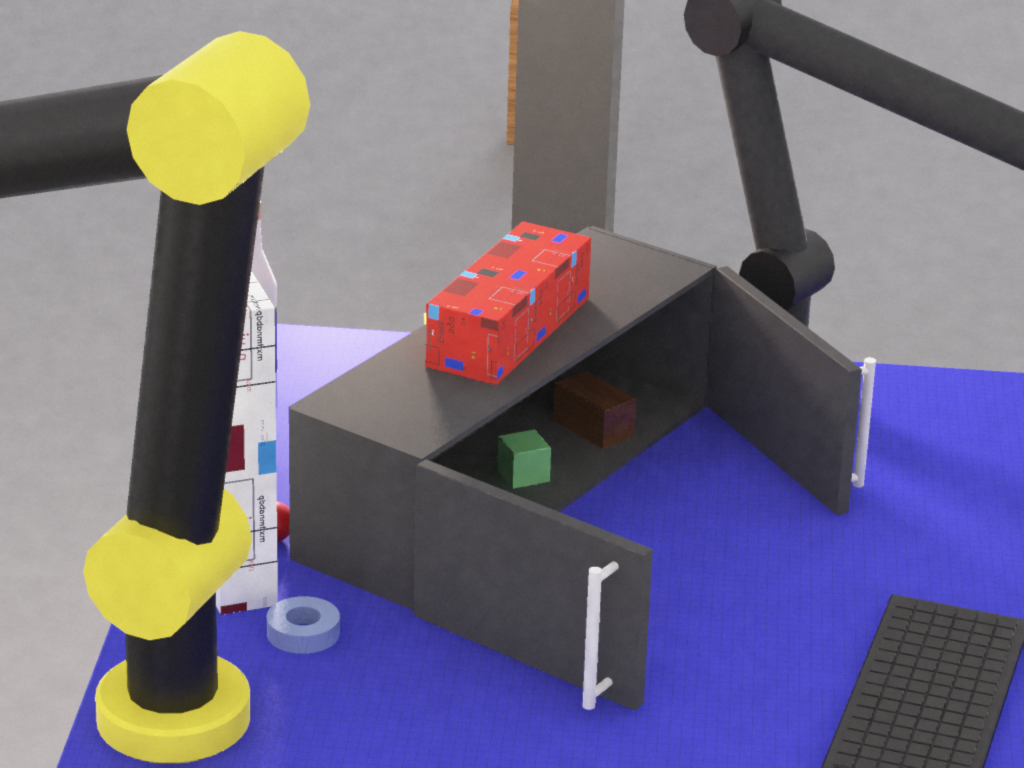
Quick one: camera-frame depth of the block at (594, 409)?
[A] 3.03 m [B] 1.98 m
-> A
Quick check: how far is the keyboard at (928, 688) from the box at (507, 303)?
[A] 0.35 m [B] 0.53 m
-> B
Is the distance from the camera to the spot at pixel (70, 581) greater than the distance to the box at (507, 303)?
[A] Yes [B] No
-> A
